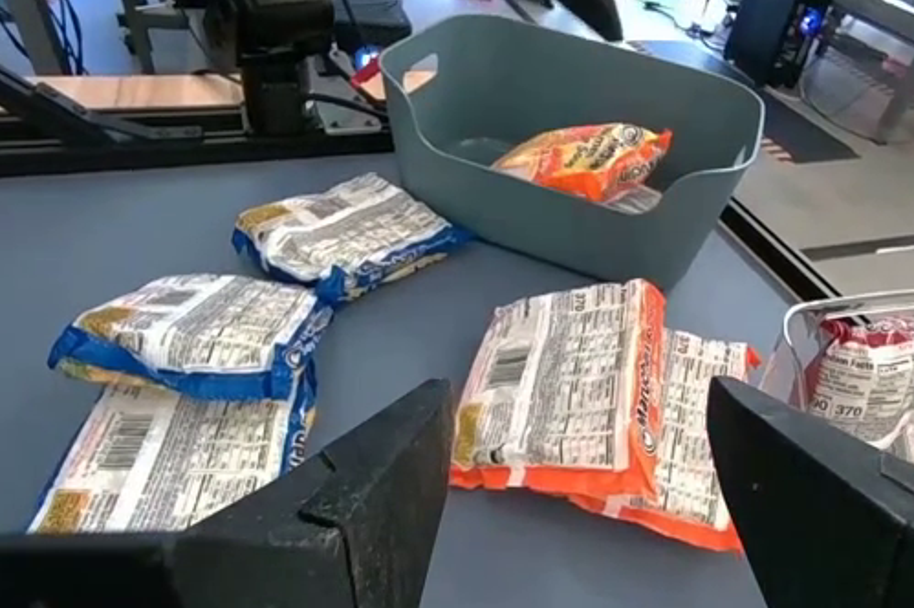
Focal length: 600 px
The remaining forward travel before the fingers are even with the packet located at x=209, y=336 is 16.1cm.
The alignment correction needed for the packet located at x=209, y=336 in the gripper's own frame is 16.5cm to the left and 5.5cm down.
